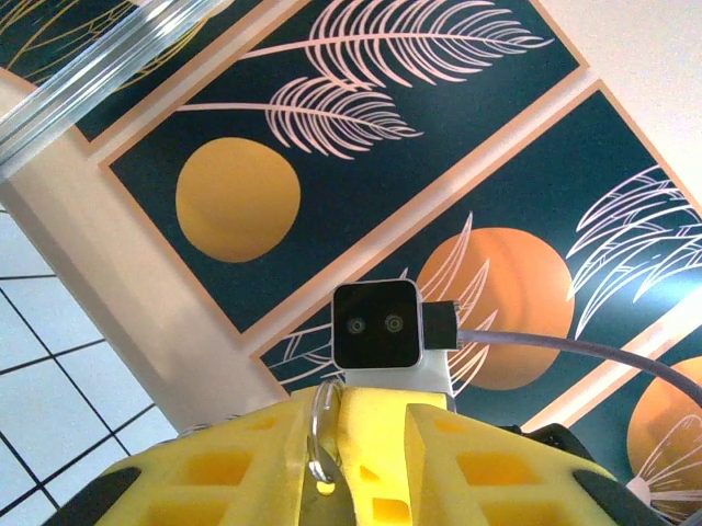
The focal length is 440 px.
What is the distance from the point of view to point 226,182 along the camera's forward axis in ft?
2.020

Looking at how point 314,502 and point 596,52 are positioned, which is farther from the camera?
point 596,52

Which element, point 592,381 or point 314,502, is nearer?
point 314,502

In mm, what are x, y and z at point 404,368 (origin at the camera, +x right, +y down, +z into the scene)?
(25, 46, 193)

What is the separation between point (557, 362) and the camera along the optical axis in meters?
0.612

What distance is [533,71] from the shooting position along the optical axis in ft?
1.974

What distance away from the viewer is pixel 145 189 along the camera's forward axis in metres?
0.618

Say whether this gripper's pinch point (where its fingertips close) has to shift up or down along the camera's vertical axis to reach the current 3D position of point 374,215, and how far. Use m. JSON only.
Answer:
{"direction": "up", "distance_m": 0.105}

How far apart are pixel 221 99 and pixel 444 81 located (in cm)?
31.7

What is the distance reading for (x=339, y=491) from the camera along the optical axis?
11.2 centimetres

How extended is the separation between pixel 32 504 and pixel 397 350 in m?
0.323

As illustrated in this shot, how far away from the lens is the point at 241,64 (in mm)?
611

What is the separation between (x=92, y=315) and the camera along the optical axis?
59.1cm

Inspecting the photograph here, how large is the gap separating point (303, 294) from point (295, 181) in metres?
0.160

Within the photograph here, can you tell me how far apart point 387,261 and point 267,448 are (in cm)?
54.9

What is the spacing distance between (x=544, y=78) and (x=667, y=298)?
13.97 inches

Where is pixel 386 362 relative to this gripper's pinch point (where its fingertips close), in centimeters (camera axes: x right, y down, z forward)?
(1.6, 0.9, 10.1)

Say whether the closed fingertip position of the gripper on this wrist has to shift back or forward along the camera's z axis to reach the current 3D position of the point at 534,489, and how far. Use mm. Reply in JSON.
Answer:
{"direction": "back", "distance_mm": 34}

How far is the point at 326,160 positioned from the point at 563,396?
47.5 cm

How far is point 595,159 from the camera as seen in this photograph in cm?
60.2

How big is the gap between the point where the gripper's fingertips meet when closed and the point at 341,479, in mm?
26

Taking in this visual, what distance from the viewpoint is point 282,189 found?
61.4 centimetres

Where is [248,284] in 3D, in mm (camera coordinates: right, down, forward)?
(-143, 27, 618)

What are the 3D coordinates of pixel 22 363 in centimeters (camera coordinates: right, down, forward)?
(-30.5, 9.1, 40.1)
